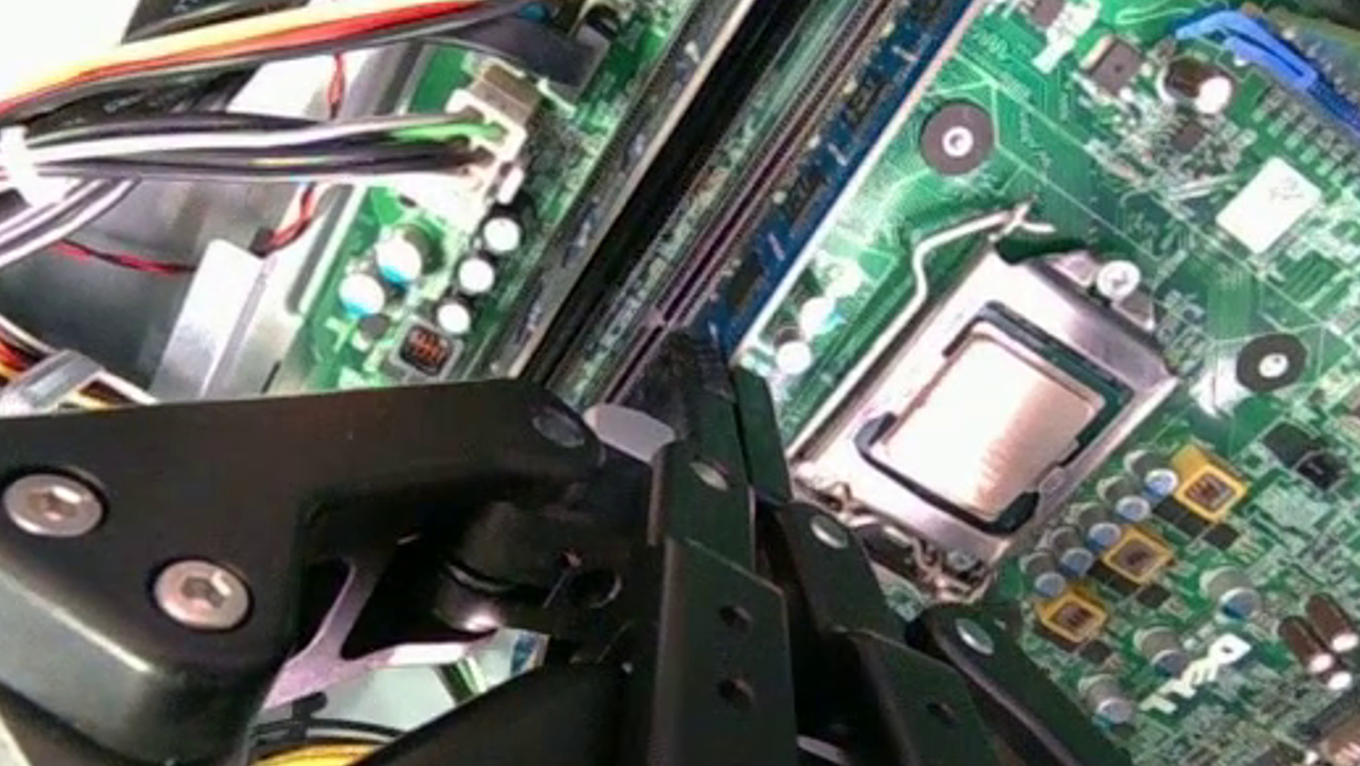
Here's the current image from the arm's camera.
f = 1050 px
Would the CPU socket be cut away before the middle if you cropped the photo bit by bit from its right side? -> yes
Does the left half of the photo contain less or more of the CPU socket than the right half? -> less
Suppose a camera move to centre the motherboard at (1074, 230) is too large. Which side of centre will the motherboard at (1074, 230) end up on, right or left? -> left
